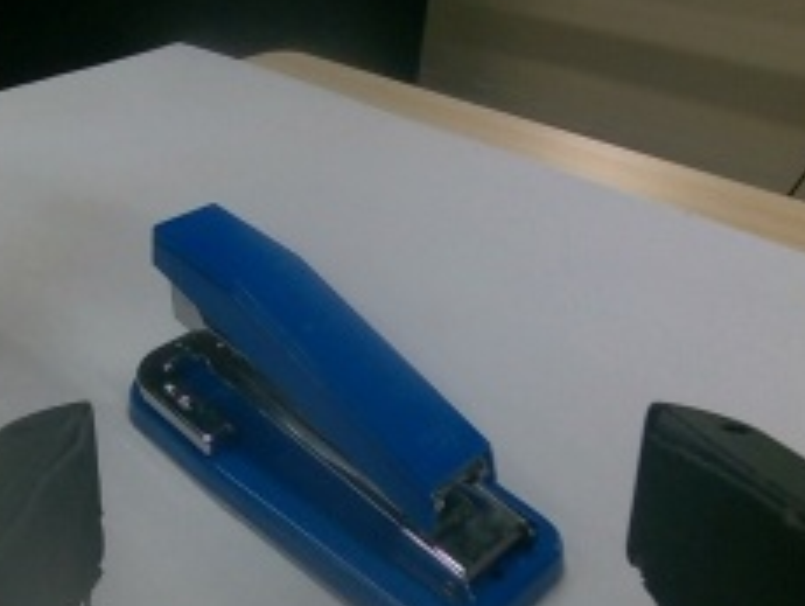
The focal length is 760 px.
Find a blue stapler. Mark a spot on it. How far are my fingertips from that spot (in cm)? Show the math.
Where the fingertips would meet: at (356, 442), depth ≈ 11.2 cm
Blue stapler: at (288, 408), depth ≈ 20.3 cm
Ahead = object depth - fingertip depth = 20.3 - 11.2 = 9.1 cm
Right of the fingertips ≈ -1.1 cm
Down from the fingertips ≈ -0.4 cm
Total distance = √(ahead² + right² + down²) = √(9.1² + (-1.1)² + (-0.4)²) = 9.2 cm
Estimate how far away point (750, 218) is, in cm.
37.9
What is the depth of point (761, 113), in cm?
120.9
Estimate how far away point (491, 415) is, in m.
0.237
